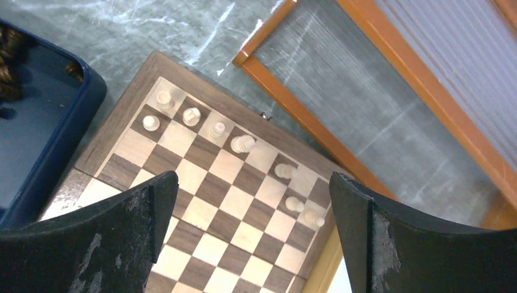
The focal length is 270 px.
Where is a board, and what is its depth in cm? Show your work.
Pixel: (242, 245)
Edge pixels: (96, 135), (310, 272)
Size in the image = √((310 - 96)² + (272 - 135)²) = 254 px
True size ≈ 28.7 cm
Distance from the camera = focal length · true size / size in the image = 270 · 28.7 / 254 = 30.5 cm
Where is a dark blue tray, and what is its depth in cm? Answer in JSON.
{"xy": [42, 133], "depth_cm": 26.7}
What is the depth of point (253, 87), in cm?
33.6
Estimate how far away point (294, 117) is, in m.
0.328
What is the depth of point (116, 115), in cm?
26.7
